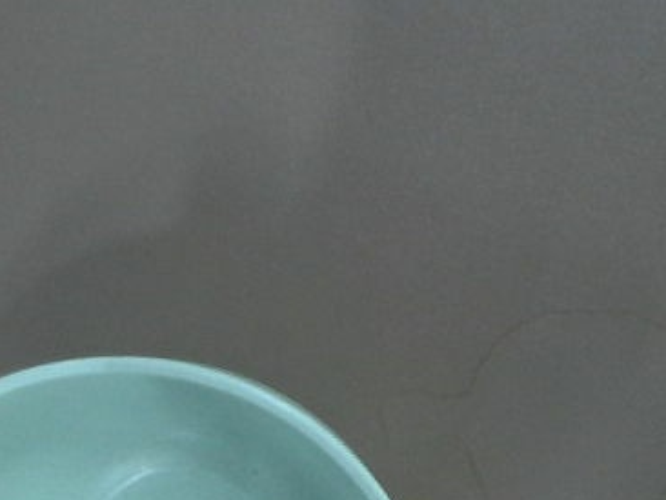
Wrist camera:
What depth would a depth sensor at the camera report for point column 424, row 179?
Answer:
227 millimeters
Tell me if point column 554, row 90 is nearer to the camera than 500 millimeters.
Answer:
yes
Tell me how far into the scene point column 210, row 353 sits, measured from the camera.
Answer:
234 millimeters
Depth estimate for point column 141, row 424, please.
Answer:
213 millimeters
